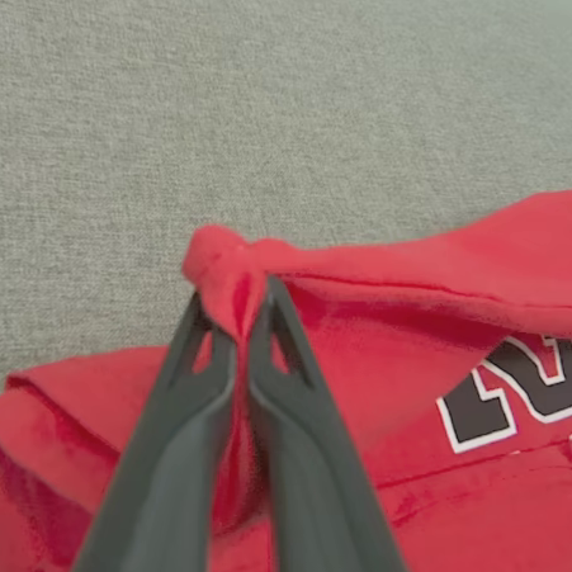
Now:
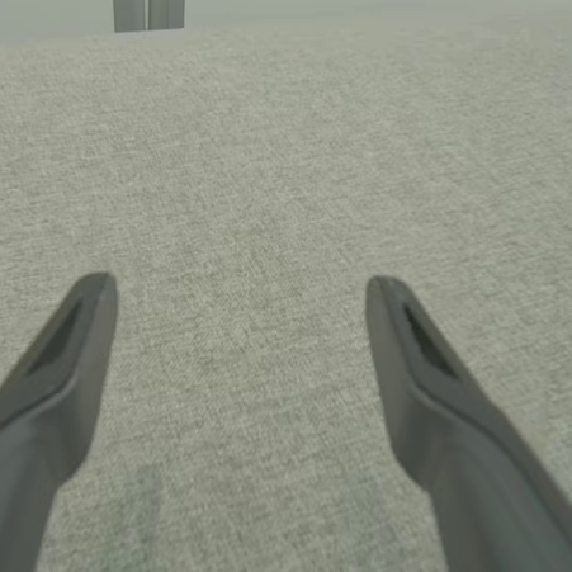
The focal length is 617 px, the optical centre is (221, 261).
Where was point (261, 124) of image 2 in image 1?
[291, 73]
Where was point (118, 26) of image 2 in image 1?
out of view
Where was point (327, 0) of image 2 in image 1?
out of view
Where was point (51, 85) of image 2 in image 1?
out of view
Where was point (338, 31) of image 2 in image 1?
out of view
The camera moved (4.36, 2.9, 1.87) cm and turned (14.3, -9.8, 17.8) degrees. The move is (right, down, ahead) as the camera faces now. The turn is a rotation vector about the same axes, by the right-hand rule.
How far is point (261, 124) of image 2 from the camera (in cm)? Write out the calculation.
Same point in image 1: (291, 73)
Lens distortion: small
Corrected for the turn = (291, 73) rotated by (-14.3, 9.8, -17.8) degrees = (357, 200)
Parallax in x = 357 - 261 = 96 px
Pixels from centre = 357 - 221 = 136 px
Depth = (focal length * move right - pixels from centre * move ahead) / parallax = (617 * 4.36 - 136 * 1.87) / 96 = (2690.12 - 254.32) / 96 = 2435.8 / 96 = 25.4 cm
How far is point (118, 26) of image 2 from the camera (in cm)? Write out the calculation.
Same point in image 1: out of view, so can't triangulate
Depth by eye: about 64.2 cm
